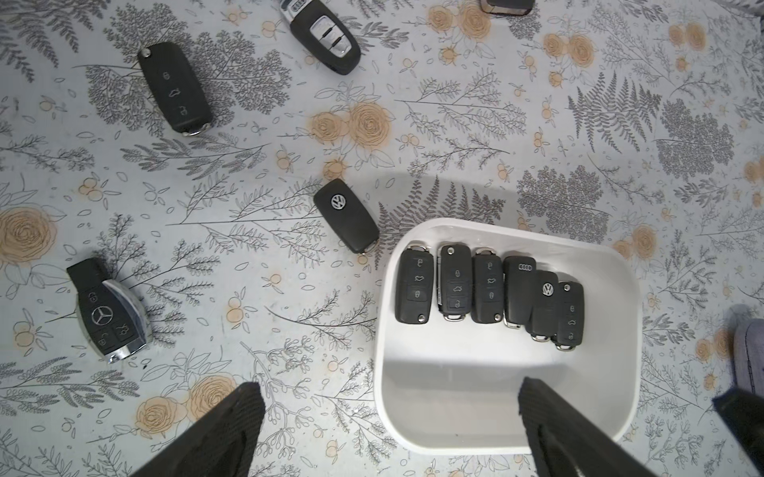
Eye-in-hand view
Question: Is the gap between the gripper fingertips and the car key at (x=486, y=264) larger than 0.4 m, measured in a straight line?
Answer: no

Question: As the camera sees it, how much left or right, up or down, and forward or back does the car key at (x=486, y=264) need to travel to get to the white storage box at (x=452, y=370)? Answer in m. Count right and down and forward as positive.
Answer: -0.03, 0.10, 0.00

